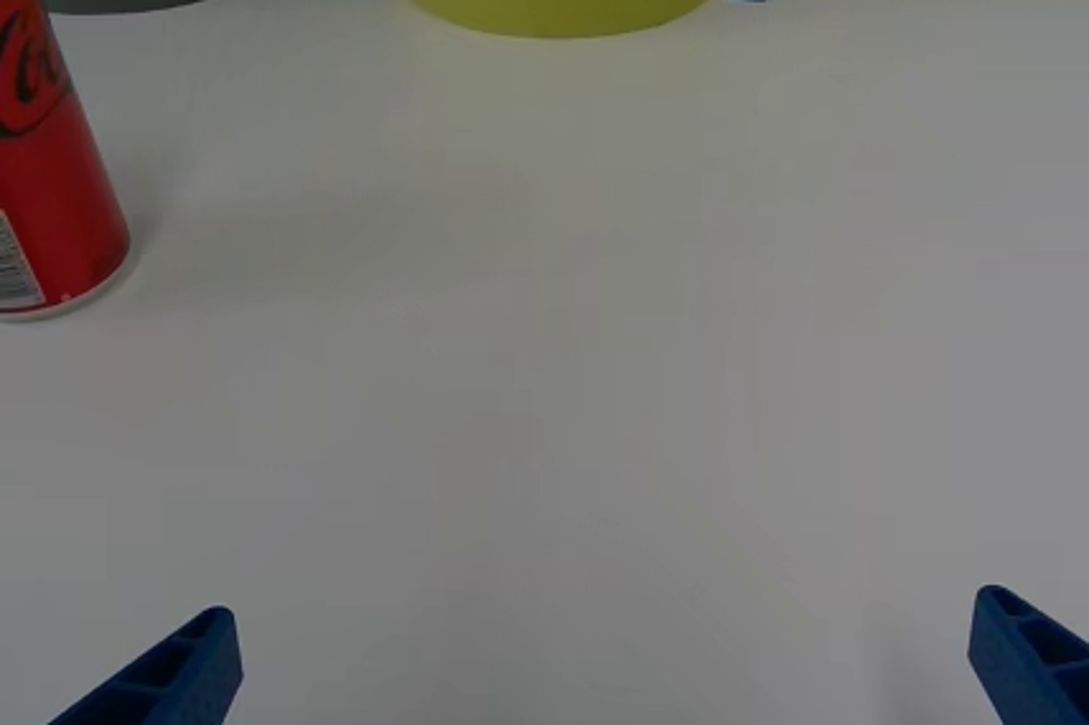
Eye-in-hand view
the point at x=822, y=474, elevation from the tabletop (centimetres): 0.0
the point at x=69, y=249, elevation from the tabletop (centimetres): 2.1
